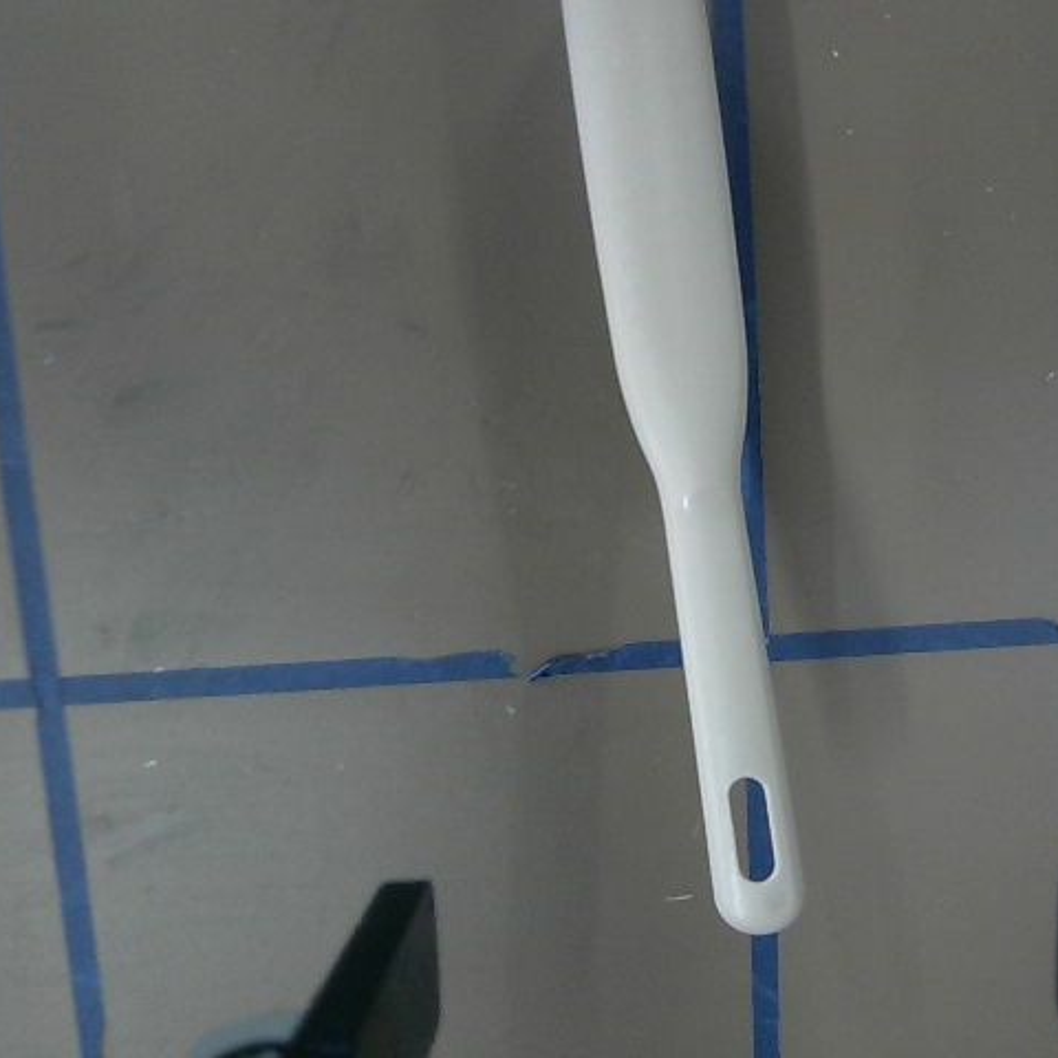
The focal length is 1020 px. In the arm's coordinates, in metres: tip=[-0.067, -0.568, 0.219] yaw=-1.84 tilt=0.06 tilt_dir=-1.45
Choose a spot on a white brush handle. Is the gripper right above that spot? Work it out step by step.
White brush handle: pixel (640, 54)
Going straight down, the gripper lands at: (684, 708)
Offset right in the image: about -0.008 m
Offset up in the image: about 0.180 m
Image right, in the arm's axes = (cos(yaw), sin(yaw)) = (cos(-1.84), sin(-1.84)) = (-0.266, -0.964)
Image up, in the arm's axes = (-sin(yaw), cos(yaw)) = (0.964, -0.266)
Move = offset right * image right + offset up * image up = -0.008 * (-0.266, -0.964) + 0.180 * (0.964, -0.266) = (0.176, -0.040) m
Target = tip + move = (-0.067, -0.568) + (0.176, -0.040) = (0.109, -0.608) m
Distance to move = sqrt(0.176^2 + (-0.040)^2) = 0.180 m
Lined up (within 0.02 m)? 0.180 >= 0.02, so no
